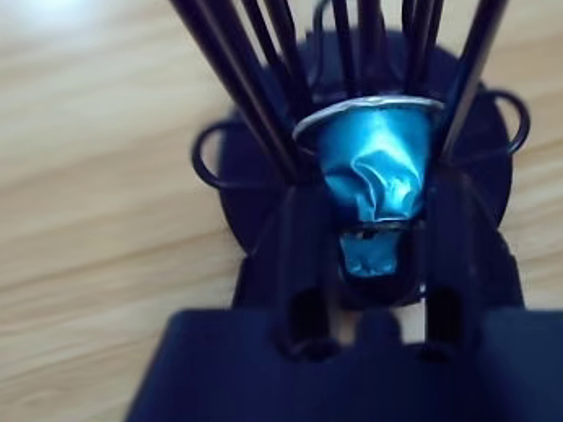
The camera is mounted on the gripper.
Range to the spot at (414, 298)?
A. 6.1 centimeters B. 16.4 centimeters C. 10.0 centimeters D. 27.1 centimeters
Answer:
B
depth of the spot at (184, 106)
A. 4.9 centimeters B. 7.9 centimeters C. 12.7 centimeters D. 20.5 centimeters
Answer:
D
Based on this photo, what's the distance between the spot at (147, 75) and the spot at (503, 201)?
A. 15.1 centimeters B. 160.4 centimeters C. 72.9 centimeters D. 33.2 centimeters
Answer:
A
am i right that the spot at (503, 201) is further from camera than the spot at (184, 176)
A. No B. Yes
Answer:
A
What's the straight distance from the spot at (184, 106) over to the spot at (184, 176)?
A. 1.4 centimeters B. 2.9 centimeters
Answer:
B
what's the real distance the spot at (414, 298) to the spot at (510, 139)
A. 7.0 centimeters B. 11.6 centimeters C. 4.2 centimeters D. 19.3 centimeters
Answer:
A
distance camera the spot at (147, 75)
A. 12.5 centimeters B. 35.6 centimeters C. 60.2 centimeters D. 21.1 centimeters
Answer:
D
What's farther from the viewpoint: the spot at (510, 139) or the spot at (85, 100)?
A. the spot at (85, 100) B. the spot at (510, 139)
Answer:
A
